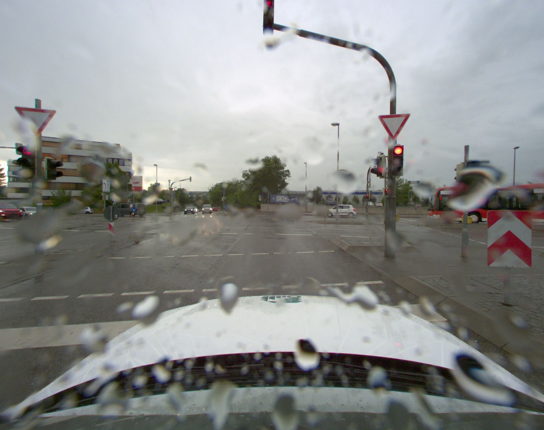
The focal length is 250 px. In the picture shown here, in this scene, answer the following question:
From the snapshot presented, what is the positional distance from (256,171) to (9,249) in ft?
139

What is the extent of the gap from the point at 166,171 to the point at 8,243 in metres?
30.9

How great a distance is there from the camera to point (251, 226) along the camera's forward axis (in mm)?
16784

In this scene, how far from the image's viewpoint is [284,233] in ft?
42.4

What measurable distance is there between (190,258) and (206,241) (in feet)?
10.4

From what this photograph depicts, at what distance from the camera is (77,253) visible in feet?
24.4

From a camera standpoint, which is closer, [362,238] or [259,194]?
[362,238]

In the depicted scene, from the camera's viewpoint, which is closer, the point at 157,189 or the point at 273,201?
the point at 157,189

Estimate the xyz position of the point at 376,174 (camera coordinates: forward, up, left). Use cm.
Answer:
(698, 116, -301)

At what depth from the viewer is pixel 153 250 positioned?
27.6ft

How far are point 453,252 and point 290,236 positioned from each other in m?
7.98

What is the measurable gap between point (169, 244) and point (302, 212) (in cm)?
2975

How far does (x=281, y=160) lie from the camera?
162 feet

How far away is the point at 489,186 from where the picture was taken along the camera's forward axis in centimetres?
1884

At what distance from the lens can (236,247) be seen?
866 centimetres

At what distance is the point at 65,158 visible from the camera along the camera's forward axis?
2251 inches

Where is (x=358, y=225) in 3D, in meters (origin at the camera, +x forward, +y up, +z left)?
(17.58, -0.71, -6.23)

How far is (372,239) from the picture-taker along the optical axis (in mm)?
9449

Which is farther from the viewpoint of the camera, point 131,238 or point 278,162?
point 278,162

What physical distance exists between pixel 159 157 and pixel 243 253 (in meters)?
37.2

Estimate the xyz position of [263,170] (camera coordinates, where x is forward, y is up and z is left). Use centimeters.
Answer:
(4700, 855, 158)

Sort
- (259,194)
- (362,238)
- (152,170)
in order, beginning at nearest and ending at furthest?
(362,238) → (152,170) → (259,194)

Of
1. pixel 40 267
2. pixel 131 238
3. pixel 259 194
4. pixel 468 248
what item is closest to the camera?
pixel 468 248
